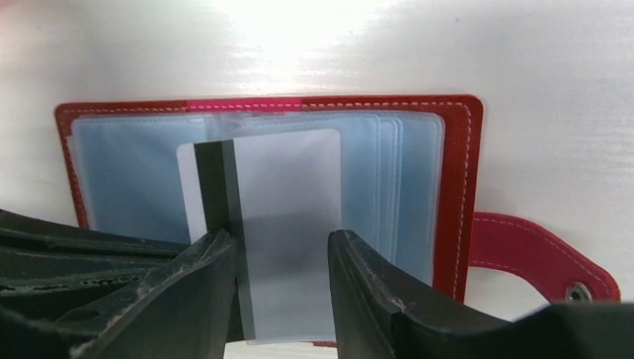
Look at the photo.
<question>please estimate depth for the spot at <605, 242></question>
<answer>15.1 cm</answer>
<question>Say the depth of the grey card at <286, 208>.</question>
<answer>15.6 cm</answer>
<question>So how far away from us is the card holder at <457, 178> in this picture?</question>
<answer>15.1 cm</answer>
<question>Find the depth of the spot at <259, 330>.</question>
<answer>17.0 cm</answer>
